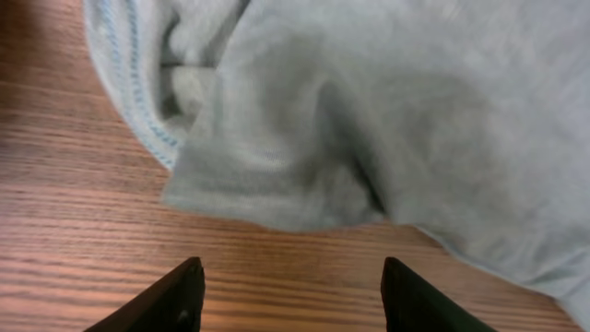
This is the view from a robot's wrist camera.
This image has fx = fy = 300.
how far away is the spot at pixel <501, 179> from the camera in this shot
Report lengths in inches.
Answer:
The spot at pixel <501, 179> sits about 5.5 inches away.
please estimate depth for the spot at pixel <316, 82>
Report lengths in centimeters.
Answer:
11.0 centimeters, roughly.
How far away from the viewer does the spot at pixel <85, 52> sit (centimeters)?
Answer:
Around 9.5 centimeters.
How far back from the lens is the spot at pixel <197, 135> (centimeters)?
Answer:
About 10.7 centimeters.
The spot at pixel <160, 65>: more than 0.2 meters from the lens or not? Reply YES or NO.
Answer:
NO
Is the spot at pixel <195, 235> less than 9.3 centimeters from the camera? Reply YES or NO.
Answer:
NO
